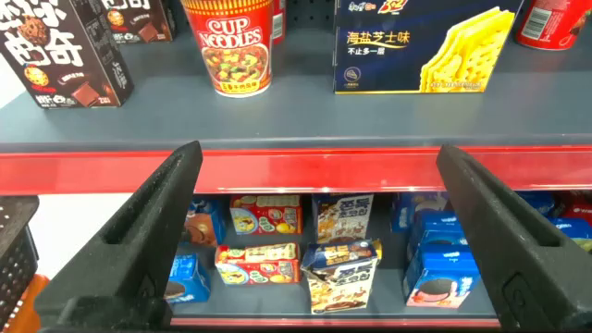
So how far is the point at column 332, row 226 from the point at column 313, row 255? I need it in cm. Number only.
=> 11.9
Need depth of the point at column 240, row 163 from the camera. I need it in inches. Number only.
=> 10.1
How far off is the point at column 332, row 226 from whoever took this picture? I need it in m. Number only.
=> 0.573
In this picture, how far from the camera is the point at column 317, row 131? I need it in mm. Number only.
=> 272
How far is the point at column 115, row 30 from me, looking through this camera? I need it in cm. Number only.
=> 41.3
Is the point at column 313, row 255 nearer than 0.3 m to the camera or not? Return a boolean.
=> false
